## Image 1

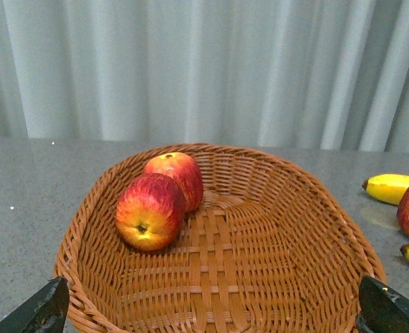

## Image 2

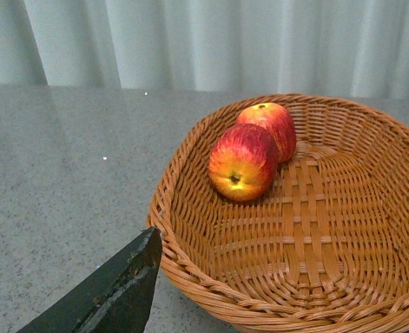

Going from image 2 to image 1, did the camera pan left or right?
right
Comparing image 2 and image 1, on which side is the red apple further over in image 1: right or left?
left
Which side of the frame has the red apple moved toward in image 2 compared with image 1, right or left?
right
